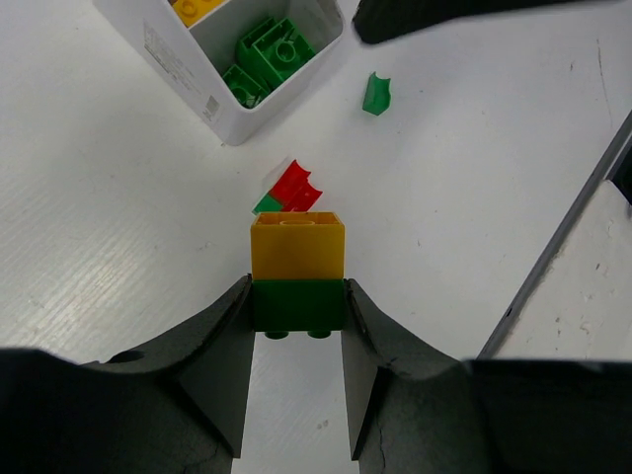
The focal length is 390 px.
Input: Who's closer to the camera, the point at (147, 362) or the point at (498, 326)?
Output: the point at (147, 362)
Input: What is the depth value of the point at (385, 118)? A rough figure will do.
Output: approx. 33 centimetres
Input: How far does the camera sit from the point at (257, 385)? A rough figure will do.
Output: approx. 28 centimetres
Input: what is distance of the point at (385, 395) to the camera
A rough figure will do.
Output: approx. 6 centimetres
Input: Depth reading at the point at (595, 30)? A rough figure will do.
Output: approx. 42 centimetres
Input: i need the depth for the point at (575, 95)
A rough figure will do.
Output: approx. 41 centimetres
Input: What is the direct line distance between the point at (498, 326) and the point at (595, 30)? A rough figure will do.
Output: approx. 35 centimetres
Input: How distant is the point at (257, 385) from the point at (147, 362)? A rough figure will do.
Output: approx. 23 centimetres
